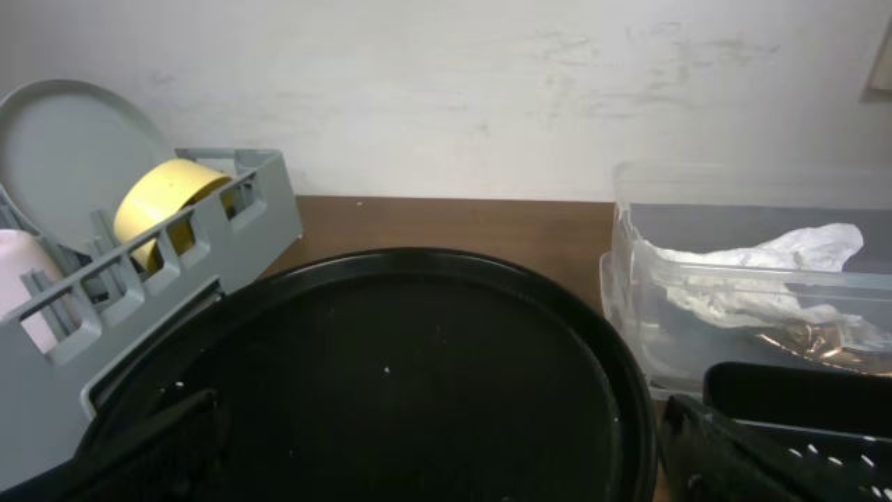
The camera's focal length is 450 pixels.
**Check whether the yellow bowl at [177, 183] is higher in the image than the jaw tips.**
Yes.

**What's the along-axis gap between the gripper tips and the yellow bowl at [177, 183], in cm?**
The yellow bowl: 31.6 cm.

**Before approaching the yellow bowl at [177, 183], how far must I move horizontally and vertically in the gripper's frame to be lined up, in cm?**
It's 23.8 cm to the left and 4.2 cm down in the gripper's frame.

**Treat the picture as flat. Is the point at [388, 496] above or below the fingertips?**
The point at [388, 496] appears below the fingertips in the picture.

